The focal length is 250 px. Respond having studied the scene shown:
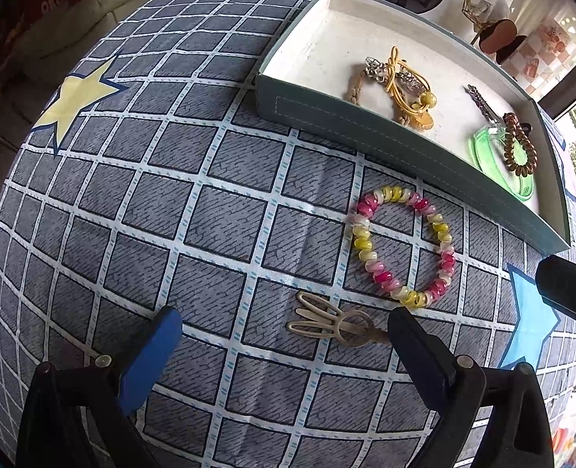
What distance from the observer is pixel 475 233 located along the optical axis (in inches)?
5.47

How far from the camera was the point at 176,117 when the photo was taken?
0.141m

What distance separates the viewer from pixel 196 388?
0.103m

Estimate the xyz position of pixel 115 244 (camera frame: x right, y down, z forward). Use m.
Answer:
(-0.098, 0.005, 0.118)

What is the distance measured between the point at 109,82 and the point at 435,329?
1.036 ft

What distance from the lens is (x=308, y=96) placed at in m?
0.114

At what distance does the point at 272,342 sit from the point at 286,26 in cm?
26.0

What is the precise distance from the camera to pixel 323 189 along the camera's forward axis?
135mm

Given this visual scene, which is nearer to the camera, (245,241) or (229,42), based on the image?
(245,241)

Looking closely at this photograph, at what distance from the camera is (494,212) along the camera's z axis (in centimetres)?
13.5

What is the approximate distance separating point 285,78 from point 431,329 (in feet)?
0.619

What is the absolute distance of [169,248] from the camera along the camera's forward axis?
12.0 cm

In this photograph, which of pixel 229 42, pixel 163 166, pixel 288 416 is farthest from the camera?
pixel 229 42

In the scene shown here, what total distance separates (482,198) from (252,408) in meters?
0.188

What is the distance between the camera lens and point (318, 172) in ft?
0.451

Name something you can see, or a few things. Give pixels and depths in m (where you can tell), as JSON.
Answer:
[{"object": "tray", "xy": [362, 138], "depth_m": 0.130}, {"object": "hair clip", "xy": [332, 324], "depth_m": 0.117}, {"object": "bracelet", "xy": [403, 245]}]

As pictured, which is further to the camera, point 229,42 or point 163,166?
point 229,42

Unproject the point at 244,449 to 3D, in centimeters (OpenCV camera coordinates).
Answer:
(-2.3, 11.7, 9.6)
